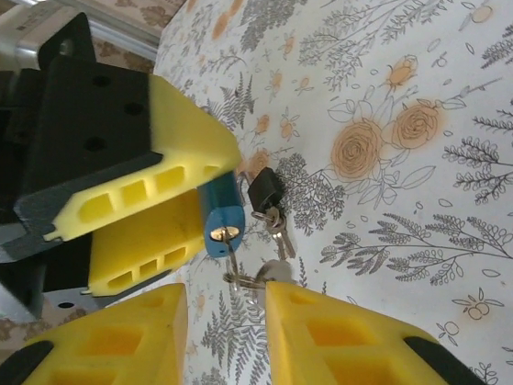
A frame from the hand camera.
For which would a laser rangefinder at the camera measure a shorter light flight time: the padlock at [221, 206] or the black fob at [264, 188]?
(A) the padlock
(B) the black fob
A
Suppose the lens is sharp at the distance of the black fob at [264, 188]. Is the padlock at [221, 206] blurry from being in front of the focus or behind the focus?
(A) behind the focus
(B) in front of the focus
B
